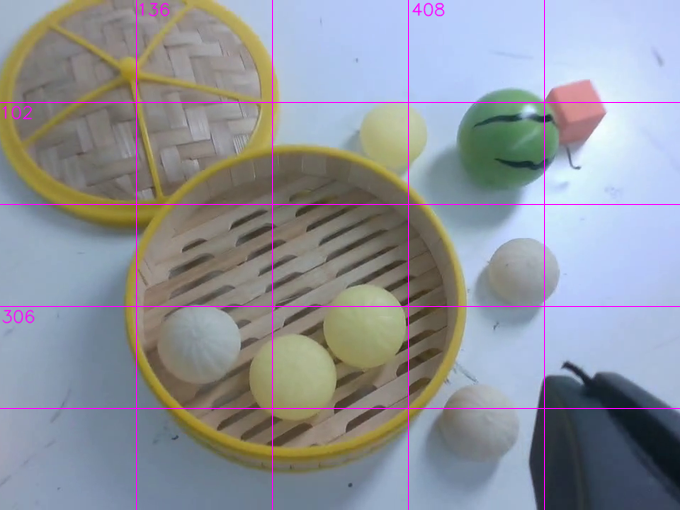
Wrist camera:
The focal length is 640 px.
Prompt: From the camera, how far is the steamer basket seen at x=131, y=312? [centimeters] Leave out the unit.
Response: 39.8

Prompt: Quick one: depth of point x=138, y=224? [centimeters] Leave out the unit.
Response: 48.6

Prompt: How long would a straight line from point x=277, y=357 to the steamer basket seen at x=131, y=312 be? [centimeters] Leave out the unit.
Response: 9.5

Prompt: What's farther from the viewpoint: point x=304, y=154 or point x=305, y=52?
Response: point x=305, y=52

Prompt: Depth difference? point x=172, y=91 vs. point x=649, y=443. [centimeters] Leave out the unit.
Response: 41.1

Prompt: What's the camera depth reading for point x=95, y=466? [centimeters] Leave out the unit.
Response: 42.2

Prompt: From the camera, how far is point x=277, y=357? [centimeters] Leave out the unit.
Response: 40.1

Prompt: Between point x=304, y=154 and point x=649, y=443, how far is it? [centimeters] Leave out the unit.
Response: 38.3

